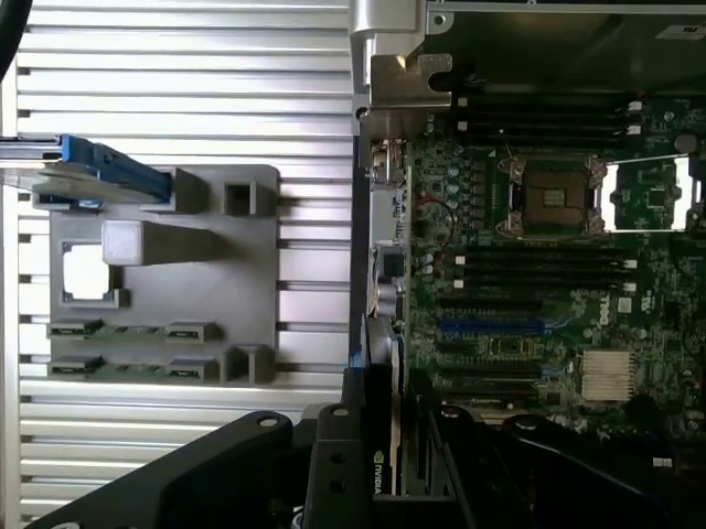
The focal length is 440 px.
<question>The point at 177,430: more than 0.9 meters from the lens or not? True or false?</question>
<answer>false</answer>
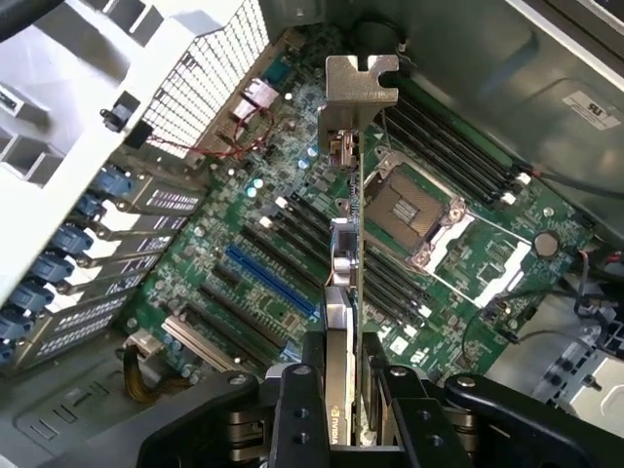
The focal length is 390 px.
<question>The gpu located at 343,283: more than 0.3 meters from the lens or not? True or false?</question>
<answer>false</answer>
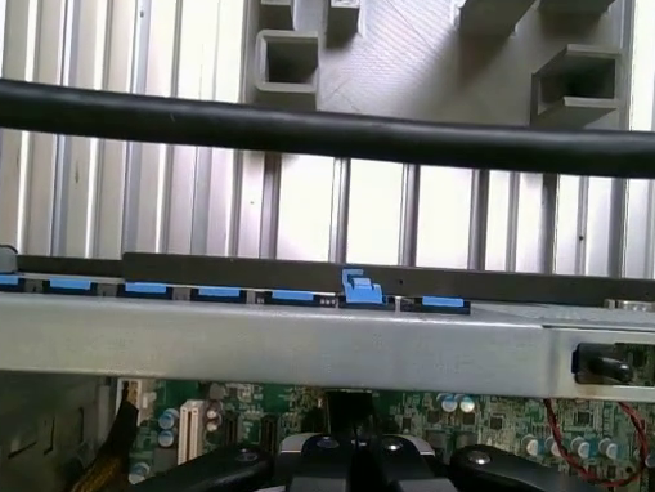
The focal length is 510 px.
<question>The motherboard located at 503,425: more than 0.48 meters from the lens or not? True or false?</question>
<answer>false</answer>
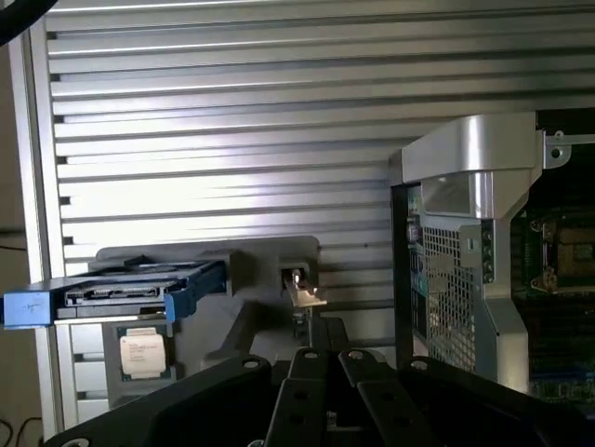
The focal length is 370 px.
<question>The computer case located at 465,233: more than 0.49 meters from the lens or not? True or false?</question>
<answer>false</answer>
